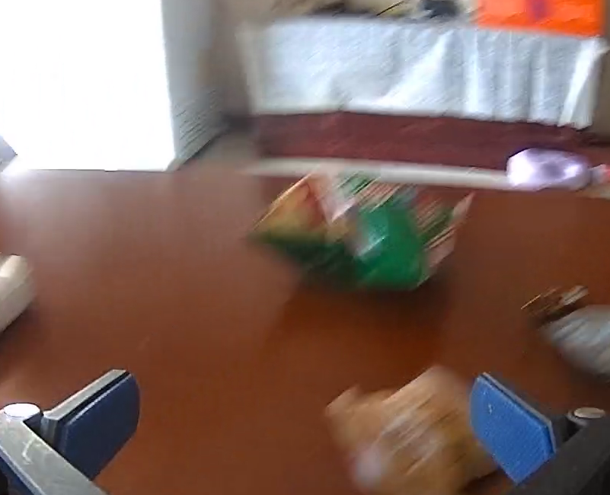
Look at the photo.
The distance between the camera and the surface at (443, 148) comes out to 2.0 metres.
distance from the surface at (443, 148) to the surface at (515, 372) is roughly 1.8 metres
From the viewpoint, the surface at (218, 87) is farther than the surface at (423, 319) by approximately 2.1 metres.
From the lens, the surface at (515, 372) is about 0.3 metres away.
